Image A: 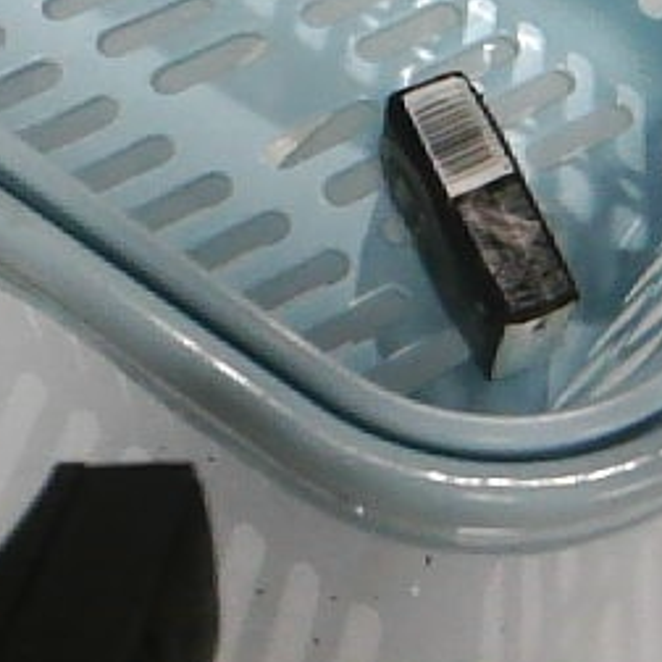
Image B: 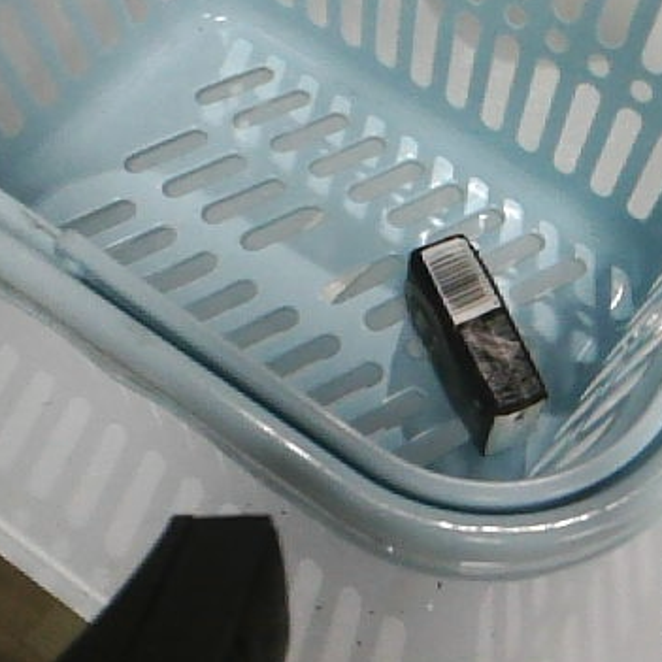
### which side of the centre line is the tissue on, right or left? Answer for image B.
right

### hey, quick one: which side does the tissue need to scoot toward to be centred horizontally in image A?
left

